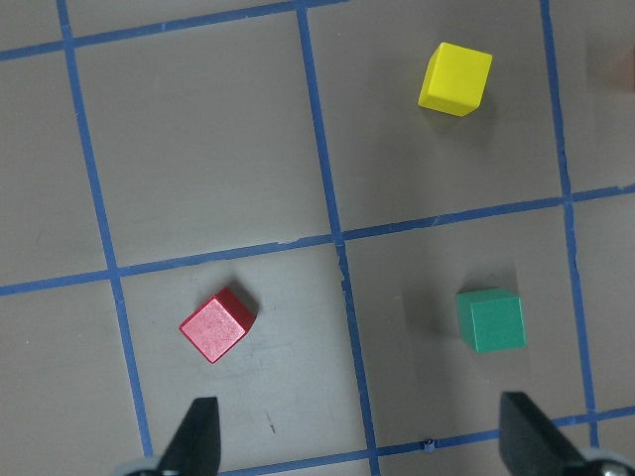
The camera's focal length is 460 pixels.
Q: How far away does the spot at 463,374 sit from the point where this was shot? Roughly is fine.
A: 49 cm.
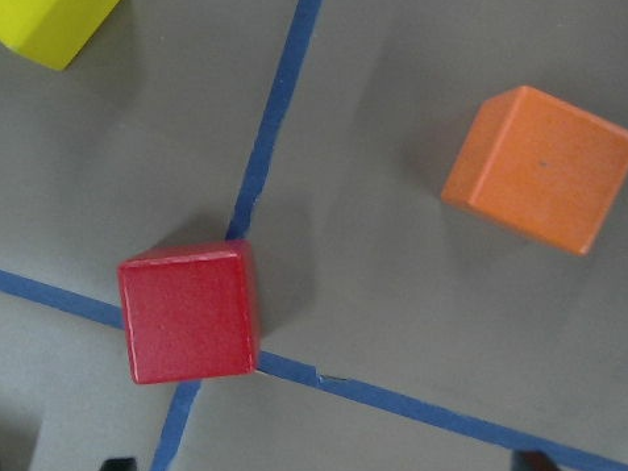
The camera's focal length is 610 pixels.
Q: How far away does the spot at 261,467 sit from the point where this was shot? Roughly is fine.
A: 29 cm.
